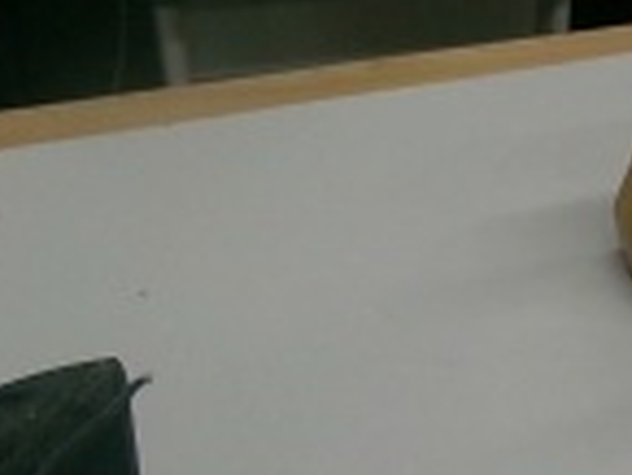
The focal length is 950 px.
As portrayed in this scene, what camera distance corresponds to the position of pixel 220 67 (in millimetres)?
1833

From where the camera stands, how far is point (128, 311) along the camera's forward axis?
311 millimetres

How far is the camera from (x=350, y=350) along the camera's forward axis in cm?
28.4

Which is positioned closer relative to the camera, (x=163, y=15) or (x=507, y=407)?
(x=507, y=407)

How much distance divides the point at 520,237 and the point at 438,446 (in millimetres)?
118

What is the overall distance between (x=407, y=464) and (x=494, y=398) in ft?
0.12

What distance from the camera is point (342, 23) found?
6.100 feet

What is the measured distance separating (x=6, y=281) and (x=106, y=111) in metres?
0.18

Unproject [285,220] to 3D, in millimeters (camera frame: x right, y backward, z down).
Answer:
(-10, -360, -6)

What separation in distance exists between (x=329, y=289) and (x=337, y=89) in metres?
0.23

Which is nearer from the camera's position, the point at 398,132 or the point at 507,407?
the point at 507,407

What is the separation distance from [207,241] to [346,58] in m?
1.58

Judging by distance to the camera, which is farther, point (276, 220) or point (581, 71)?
point (581, 71)

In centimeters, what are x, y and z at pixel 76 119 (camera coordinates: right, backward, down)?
(-11.1, -49.4, -5.4)

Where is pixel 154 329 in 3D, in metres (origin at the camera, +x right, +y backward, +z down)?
(-0.047, -0.301, 0.028)

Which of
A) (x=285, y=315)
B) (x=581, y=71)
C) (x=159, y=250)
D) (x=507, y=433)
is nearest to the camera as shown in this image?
(x=507, y=433)

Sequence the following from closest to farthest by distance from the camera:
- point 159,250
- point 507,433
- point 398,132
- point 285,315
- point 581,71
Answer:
point 507,433 < point 285,315 < point 159,250 < point 398,132 < point 581,71

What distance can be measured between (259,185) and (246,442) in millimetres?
155

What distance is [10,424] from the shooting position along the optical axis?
0.08 m

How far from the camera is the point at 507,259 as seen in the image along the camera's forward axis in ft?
1.06

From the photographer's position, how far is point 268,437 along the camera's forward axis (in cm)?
25.1

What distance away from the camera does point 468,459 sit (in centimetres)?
23.6

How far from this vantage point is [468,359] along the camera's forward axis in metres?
0.28
